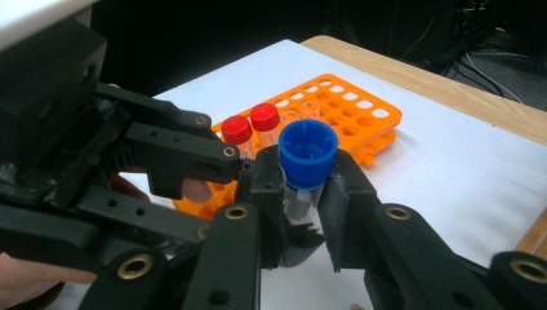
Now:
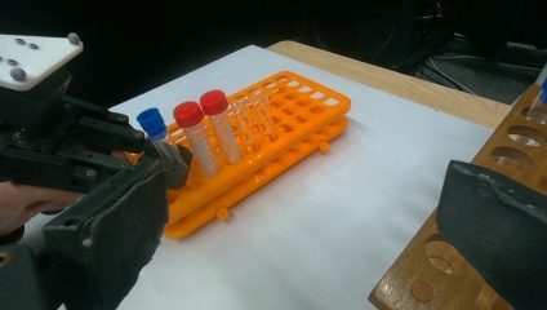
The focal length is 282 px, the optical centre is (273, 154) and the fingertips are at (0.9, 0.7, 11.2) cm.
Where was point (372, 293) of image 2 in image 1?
out of view
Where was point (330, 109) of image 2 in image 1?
[380, 121]
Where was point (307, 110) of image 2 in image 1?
[354, 121]
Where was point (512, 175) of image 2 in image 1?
out of view
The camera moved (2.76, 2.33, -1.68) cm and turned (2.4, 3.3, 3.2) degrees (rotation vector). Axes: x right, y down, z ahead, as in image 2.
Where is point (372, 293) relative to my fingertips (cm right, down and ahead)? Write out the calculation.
Same point in image 1: out of view, so can't triangulate
Depth by eye ≈ 13.4 cm
Right of the camera = (x - centre x) × depth / focal length = (372 - 273) × 13.4 / 282 = 4.7 cm
Down from the camera = (y - centre y) × depth / focal length = (293 - 154) × 13.4 / 282 = 6.6 cm
Offset = (right, down, depth) - fingertips = (4.7, 6.6, 13.4) - (0.9, 0.7, 11.2) = (3.8, 5.9, 2.2) cm
If I closed now, would that point be between the fingertips? no
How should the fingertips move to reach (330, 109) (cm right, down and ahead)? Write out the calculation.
Same point in image 1: (380, 121)
Lens distortion: small
Without the rotation = (380, 121) rotated by (-2.4, -3.3, -3.2) degrees = (360, 128)
Disparity in x = 360 - 330 = 30 px
Pixels from centre = 360 - 273 = 87 px
Depth = (focal length × move right - pixels from centre × move ahead) / disparity = (282 × 2.76 - 87 × (-1.68)) / 30 = (778.32 - (-146.16)) / 30 = 924.48 / 30 = 30.8 cm
Right of the camera = (x - centre x) × depth / focal length = (330 - 273) × 30.8 / 282 = 6.2 cm
Down from the camera = (y - centre y) × depth / focal length = (109 - 154) × 30.8 / 282 = -4.9 cm
Offset = (right, down, depth) - fingertips = (6.2, -4.9, 30.8) - (0.9, 0.7, 11.2) = (5.3, -5.6, 19.6) cm
If I closed now, would that point be between the fingertips? no
